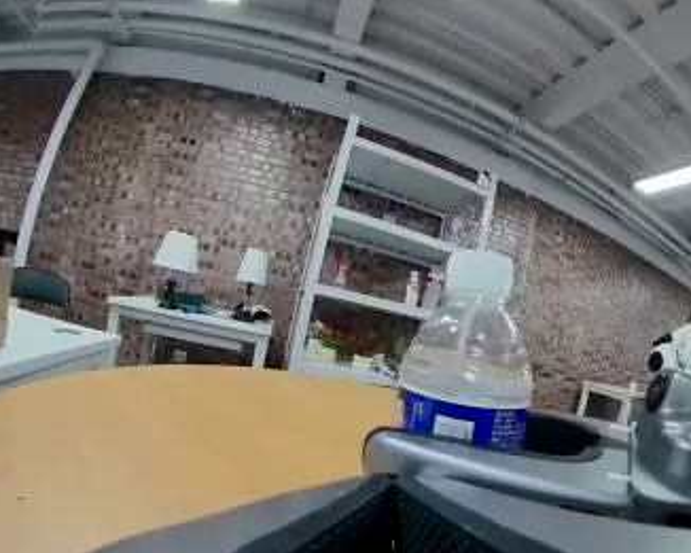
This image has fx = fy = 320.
**What distance is pixel (382,208) from the camera at? Tell me briefly.**
Looks like 2.43 m.

**The bottle near (467,371) is how far from the camera? Tell me briefly.**
Maybe 0.11 m.

**Can you tell me which is farther away, pixel (539,164) or pixel (560,422)? Tell me briefly.**
Probably pixel (539,164).

**Find the distance between pixel (238,70) and the bottle near (467,371). Tell me briefly.**
2.90 m or so.

**What's the z-distance of pixel (386,316) from the camera? Answer in a sentence.**
Pixel (386,316) sits about 2.34 m away.

**which one is more distant pixel (558,83) or pixel (238,70)
Answer in a sentence.**
The farther one is pixel (238,70).

**Along the viewing direction, how far away is pixel (215,210)? Answer in a sentence.**
The camera is 2.23 m from pixel (215,210).

